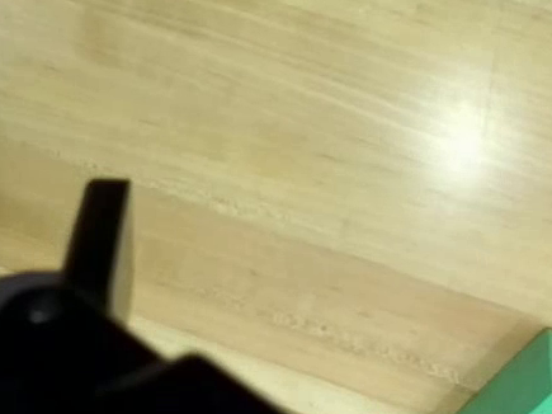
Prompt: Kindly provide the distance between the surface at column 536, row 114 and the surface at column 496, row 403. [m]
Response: roughly 0.132 m

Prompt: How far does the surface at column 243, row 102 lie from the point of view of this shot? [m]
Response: roughly 0.365 m

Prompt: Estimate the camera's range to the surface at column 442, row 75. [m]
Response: roughly 0.340 m

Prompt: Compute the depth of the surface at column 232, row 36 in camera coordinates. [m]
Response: roughly 0.349 m

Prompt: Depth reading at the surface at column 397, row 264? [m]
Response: roughly 0.396 m

